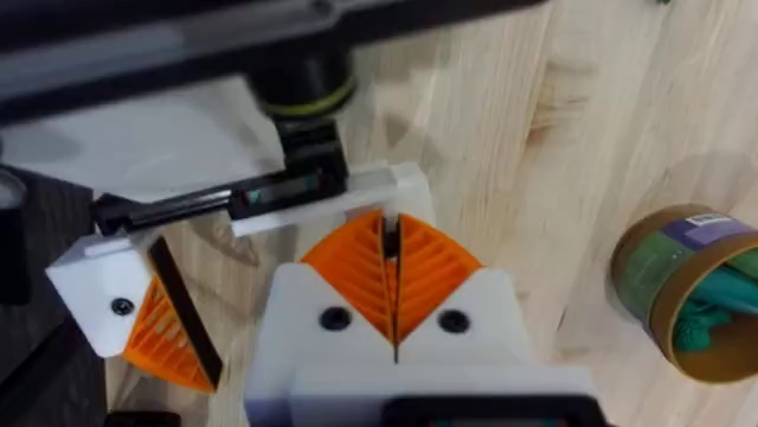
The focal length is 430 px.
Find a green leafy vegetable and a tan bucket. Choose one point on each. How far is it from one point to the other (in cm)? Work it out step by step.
Green leafy vegetable: at (714, 311), depth ~ 38.1 cm
Tan bucket: at (657, 279), depth ~ 36.8 cm
Gap across the image ~ 6.6 cm
Depth gap = 38.1 - 36.8 = 1.3 cm
Straight-line distance = sqrt(gap across the image**2 + depth gap**2) = sqrt(6.6**2 + 1.3**2) = 6.7 cm
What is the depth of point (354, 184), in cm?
18.7
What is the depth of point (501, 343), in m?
0.130
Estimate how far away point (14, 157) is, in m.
0.097
